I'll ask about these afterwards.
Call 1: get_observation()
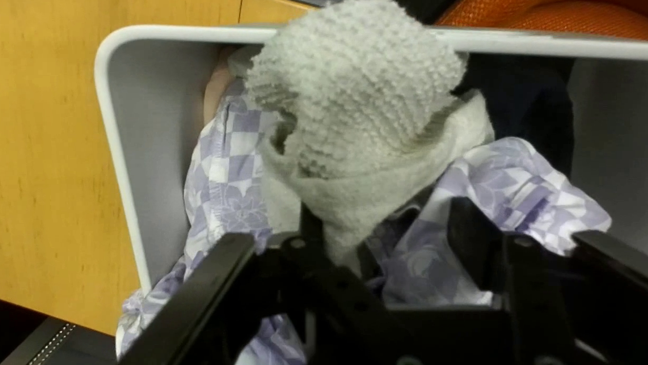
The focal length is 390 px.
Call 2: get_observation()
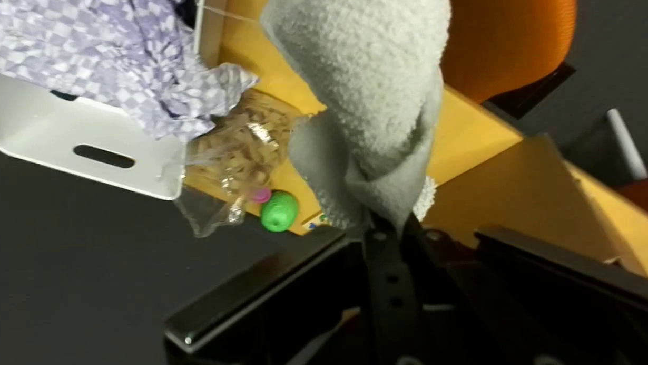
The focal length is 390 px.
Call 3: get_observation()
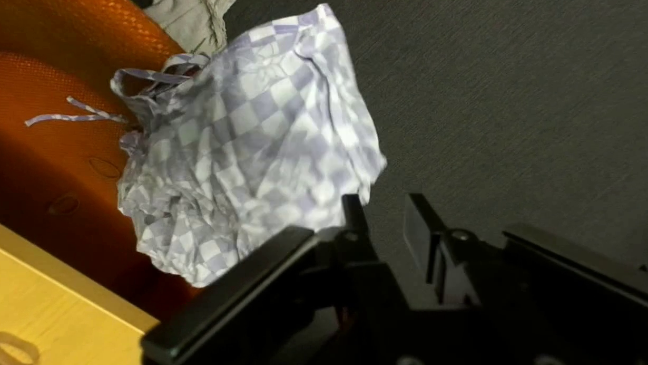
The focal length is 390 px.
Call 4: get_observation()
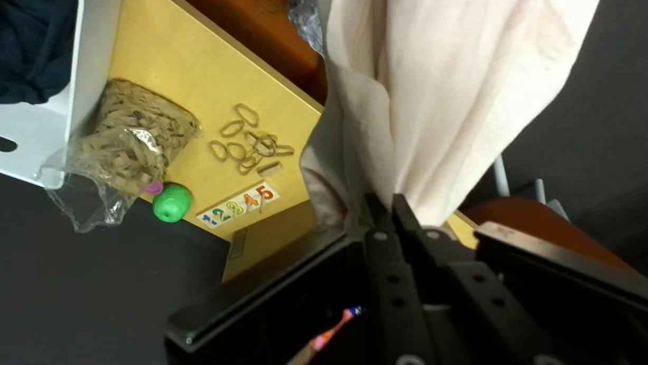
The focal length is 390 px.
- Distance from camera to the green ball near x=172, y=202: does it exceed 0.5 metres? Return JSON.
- {"result": true}
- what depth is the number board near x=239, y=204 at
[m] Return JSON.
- {"result_m": 0.881}
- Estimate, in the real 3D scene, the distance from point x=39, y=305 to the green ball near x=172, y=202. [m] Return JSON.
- {"result_m": 0.285}
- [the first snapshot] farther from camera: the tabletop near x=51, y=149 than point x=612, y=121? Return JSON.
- {"result": true}
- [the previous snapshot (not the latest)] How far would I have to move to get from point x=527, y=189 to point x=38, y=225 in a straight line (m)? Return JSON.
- {"result_m": 1.403}
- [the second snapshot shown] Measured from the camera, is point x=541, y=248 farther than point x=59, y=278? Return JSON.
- {"result": false}
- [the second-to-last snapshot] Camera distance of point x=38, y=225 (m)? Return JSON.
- {"result_m": 0.658}
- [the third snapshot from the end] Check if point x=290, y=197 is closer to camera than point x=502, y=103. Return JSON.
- {"result": true}
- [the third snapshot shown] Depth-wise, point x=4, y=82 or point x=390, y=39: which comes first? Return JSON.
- {"result": "point x=4, y=82"}
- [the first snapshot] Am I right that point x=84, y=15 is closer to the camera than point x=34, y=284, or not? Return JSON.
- {"result": true}
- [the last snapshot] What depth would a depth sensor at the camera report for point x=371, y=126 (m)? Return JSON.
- {"result_m": 0.147}
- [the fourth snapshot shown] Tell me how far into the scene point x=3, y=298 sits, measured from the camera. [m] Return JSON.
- {"result_m": 0.657}
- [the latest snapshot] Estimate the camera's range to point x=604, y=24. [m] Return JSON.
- {"result_m": 1.296}
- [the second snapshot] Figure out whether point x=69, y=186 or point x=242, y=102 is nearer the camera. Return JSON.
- {"result": "point x=242, y=102"}
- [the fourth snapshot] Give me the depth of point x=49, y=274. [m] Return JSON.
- {"result_m": 0.714}
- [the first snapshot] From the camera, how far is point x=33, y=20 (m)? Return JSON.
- {"result_m": 0.342}
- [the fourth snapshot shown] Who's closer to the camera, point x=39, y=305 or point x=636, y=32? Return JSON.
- {"result": "point x=39, y=305"}
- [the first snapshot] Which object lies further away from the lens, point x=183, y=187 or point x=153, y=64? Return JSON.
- {"result": "point x=183, y=187"}
